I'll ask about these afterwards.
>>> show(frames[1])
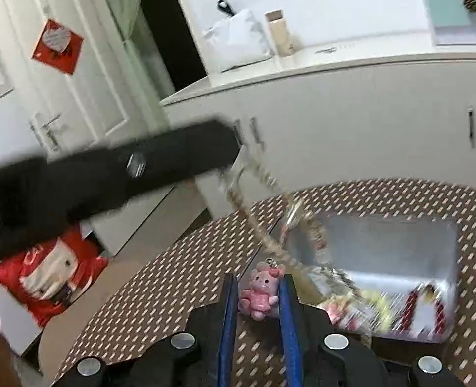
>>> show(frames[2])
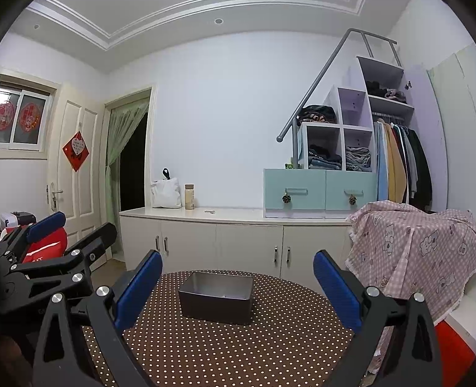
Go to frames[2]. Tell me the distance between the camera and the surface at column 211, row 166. Approx. 59.8 inches.
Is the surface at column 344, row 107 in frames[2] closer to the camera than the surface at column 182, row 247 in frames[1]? No.
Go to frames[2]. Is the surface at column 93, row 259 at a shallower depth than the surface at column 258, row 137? Yes.
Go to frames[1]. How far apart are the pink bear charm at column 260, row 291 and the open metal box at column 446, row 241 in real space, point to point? Approx. 5.9 inches.
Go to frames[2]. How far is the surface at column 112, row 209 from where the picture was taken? Approx. 80.7 inches.
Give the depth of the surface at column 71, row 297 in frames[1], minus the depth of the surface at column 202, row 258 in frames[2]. -9.4 inches.
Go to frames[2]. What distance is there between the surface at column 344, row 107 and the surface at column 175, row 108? Approx. 56.9 inches.
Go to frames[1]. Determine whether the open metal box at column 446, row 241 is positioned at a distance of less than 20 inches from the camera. Yes.
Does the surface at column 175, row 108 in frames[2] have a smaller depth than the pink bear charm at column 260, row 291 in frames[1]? No.
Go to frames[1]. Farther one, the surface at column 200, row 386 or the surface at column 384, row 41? The surface at column 384, row 41.
